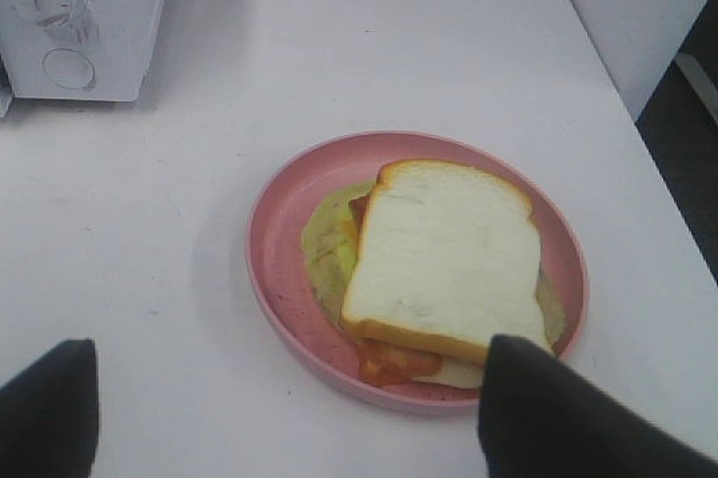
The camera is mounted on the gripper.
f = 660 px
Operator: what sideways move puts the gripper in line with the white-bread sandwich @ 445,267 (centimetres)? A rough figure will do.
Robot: 9 cm right
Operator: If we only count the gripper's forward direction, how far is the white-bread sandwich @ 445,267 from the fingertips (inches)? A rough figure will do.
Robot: approximately 9 in
